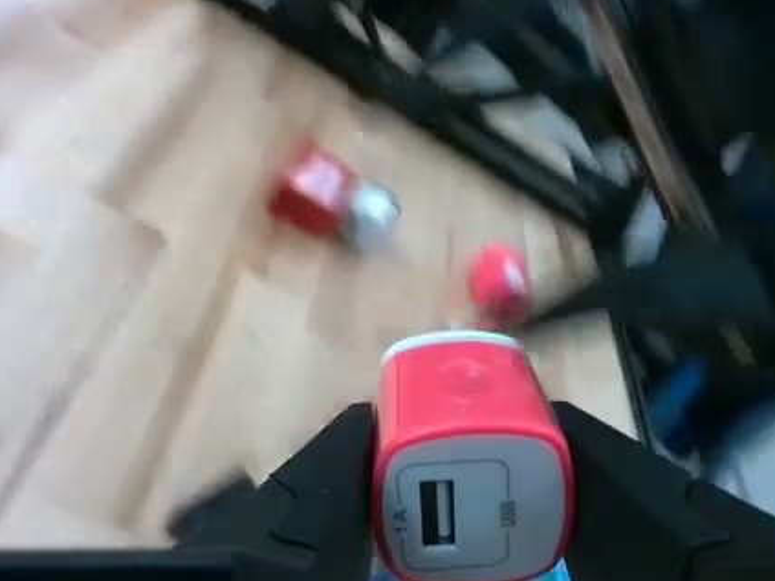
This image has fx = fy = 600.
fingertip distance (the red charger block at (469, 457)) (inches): 1.1
